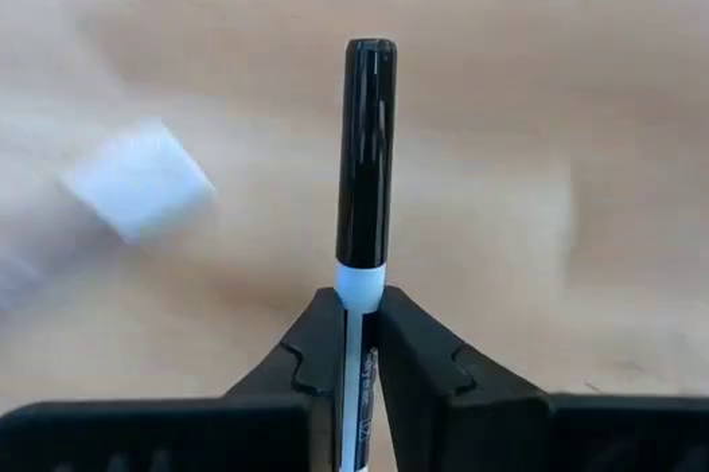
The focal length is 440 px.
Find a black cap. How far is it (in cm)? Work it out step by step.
Pixel: (370, 53)
Edges: (361, 268), (371, 39)
Span in pixels = √((371 - 361)² + (268 - 39)²) = 229 px
Actual span ≈ 4.5 cm
Distance = focal length · actual span / span in pixels = 440 · 4.5 / 229 = 8.6 cm
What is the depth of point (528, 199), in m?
0.132
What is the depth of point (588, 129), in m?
0.130
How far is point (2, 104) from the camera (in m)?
0.117
